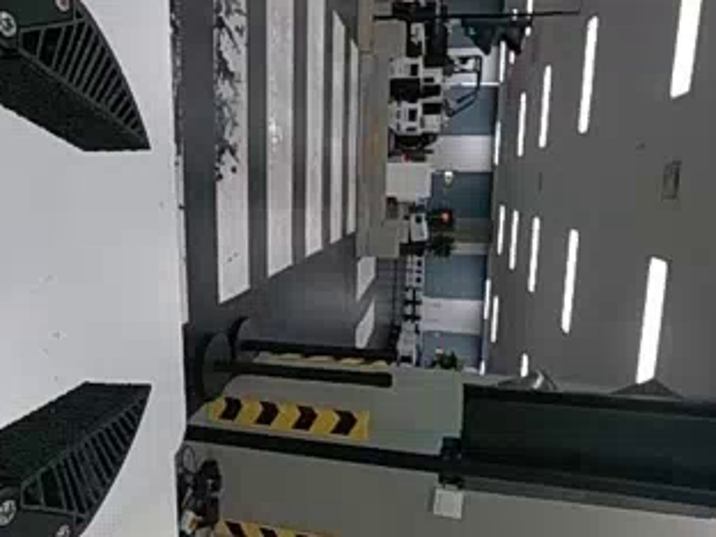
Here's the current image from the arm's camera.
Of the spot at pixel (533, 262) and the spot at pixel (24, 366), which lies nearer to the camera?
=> The spot at pixel (24, 366) is nearer.
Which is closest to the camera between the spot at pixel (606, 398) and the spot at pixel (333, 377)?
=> The spot at pixel (606, 398) is closest.
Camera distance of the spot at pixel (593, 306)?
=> Maybe 536 centimeters.
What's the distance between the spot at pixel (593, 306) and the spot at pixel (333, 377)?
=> roughly 398 centimeters
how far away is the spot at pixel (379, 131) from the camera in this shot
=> Roughly 740 centimeters.
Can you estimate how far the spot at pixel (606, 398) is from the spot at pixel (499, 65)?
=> That's roughly 1146 centimeters.
